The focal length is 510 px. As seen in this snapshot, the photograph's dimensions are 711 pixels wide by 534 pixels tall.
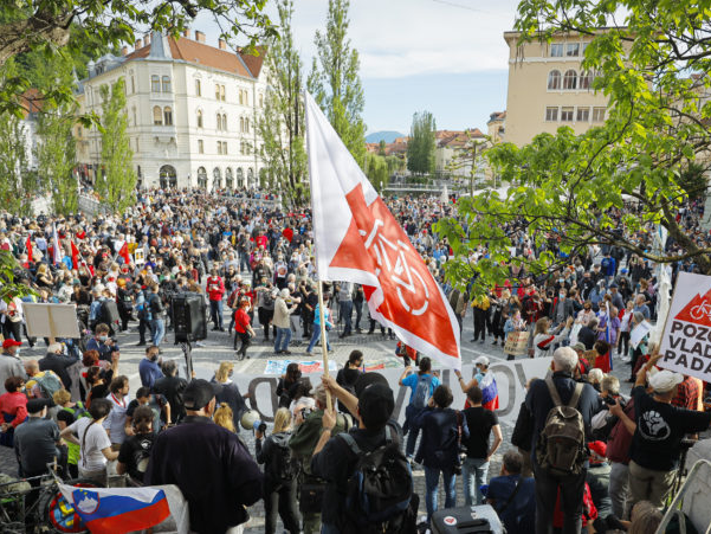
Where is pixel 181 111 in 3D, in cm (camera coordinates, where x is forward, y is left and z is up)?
(6161, 2069, 1847)

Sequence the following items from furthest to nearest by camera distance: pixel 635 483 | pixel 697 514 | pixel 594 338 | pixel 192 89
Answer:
pixel 192 89 > pixel 594 338 > pixel 635 483 > pixel 697 514

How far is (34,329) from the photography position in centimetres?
870

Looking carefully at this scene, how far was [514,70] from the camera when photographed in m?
45.6

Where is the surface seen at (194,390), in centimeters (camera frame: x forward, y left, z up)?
(336, 105, -80)

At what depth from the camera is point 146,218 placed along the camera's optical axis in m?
27.8

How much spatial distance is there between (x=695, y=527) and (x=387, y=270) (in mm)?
2488

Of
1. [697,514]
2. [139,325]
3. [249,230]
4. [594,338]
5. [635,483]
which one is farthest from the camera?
[249,230]

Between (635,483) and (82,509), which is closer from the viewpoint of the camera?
(82,509)

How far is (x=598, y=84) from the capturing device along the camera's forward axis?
452 centimetres

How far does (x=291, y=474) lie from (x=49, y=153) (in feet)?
93.4

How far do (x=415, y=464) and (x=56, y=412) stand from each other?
441cm

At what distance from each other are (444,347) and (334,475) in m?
1.25

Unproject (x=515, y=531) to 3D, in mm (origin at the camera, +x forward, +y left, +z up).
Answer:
(3995, -1257, -2074)

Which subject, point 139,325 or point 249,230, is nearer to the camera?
point 139,325

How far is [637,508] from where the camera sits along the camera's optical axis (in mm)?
3038

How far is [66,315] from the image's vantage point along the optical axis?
8513 millimetres

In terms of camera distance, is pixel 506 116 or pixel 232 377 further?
pixel 506 116

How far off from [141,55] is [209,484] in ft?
220

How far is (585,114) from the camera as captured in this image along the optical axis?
44.6 m

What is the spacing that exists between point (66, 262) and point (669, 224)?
1817cm

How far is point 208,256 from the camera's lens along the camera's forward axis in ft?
71.7

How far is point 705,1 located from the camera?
309 centimetres
